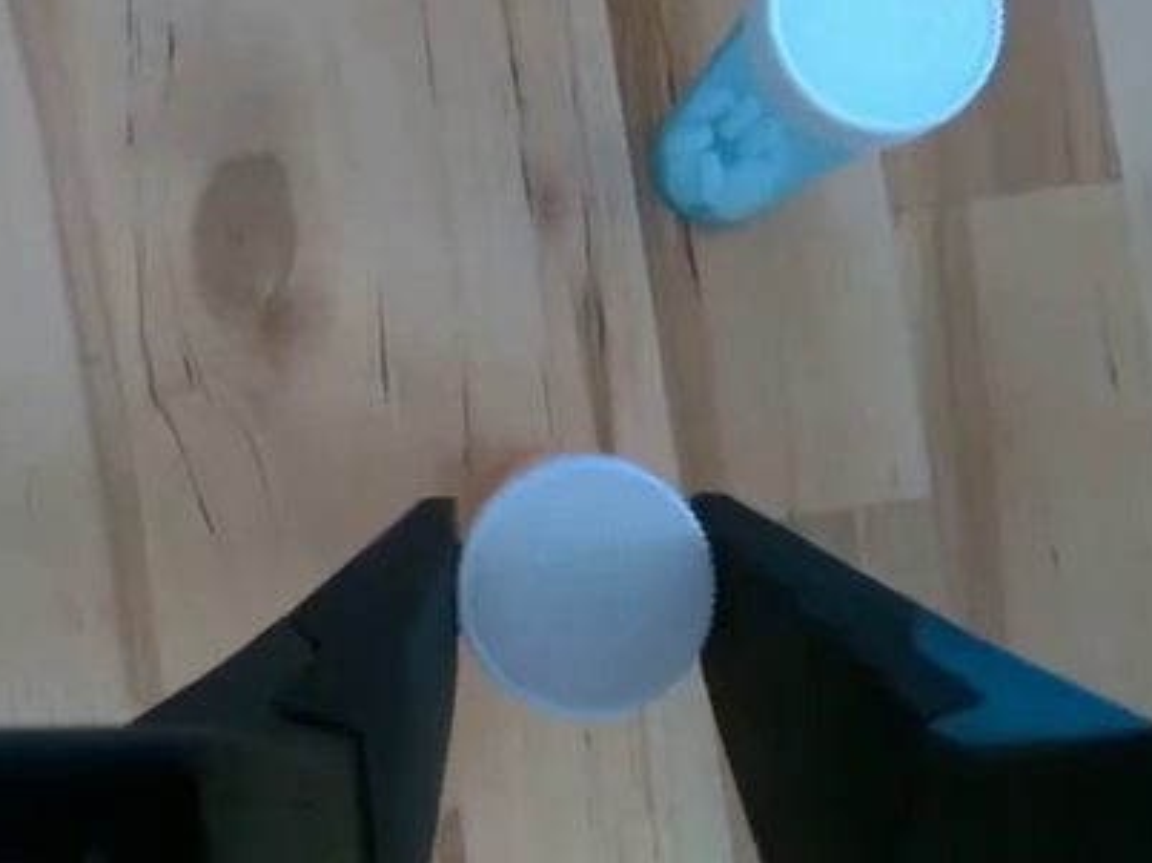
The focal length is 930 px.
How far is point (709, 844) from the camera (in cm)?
15.8
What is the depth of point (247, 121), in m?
0.156
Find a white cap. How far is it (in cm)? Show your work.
Position in the image: (586, 577)
Opposite edges: (586, 457), (586, 718)
Size in the image = 718 - 457 = 261 px
Physical size ≈ 2.6 cm
Depth = focal length · physical size / size in the image = 930 · 2.6 / 261 = 9.3 cm
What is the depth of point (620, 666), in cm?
9.3
